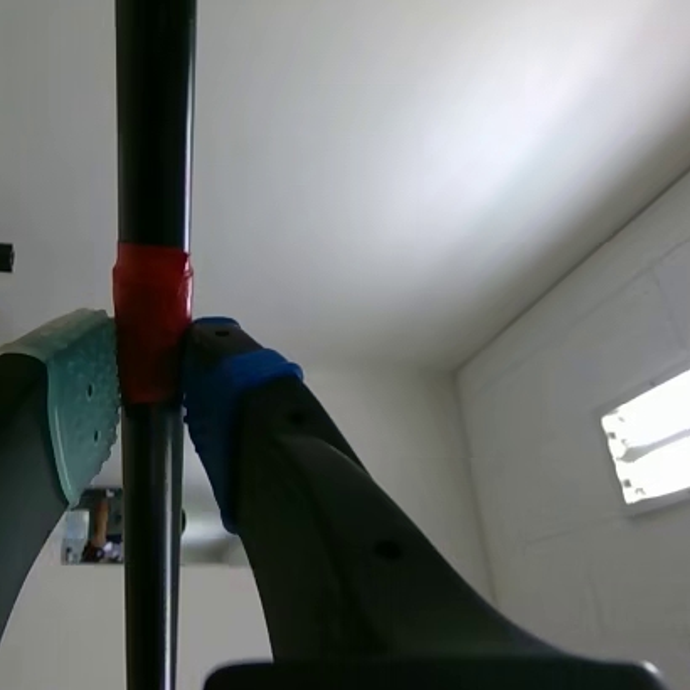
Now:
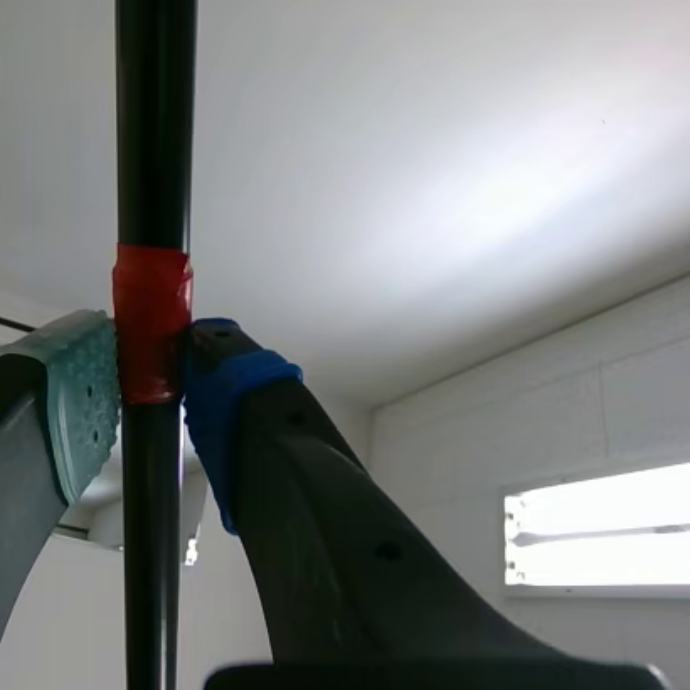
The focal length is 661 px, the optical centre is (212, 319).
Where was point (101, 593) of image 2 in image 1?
[231, 610]
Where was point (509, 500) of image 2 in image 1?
[606, 420]
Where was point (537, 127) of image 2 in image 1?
[507, 47]
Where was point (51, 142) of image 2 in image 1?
[73, 197]
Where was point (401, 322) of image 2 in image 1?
[448, 276]
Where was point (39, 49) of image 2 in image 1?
[39, 117]
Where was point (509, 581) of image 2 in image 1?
[629, 500]
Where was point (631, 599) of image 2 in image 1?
out of view
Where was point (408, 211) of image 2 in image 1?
[414, 165]
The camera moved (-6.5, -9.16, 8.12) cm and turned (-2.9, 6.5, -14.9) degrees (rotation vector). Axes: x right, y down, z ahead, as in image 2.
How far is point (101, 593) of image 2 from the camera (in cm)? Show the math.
Same point in image 1: (231, 610)
Lens distortion: small
With the camera's turn undone = (231, 610) rotated by (2.9, -6.5, 14.9) degrees = (87, 559)
Shift in y = 559 − 593 = -34 px
Pixels from centre = 559 − 319 = 240 px
Depth = (focal length × move down − pixels from centre × move ahead) ÷ shift = (661 × (-9.16) − 240 × 8.12) ÷ (-34) = (-6054.76 − 1948.8) ÷ (-34) = -8003.56 ÷ (-34) = 235.4 cm
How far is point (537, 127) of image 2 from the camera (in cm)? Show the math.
Same point in image 1: (507, 47)
Lens distortion: small
With the camera's turn undone = (507, 47) rotated by (2.9, -6.5, 14.9) degrees = (488, 95)
Shift in x = 488 − 537 = -49 px
Pixels from centre = 488 − 212 = 276 px
Depth = (focal length × move right − pixels from centre × move ahead) ÷ shift = (661 × (-6.5) − 276 × 8.12) ÷ (-49) = (-4296.5 − 2241.12) ÷ (-49) = -6537.62 ÷ (-49) = 133.4 cm
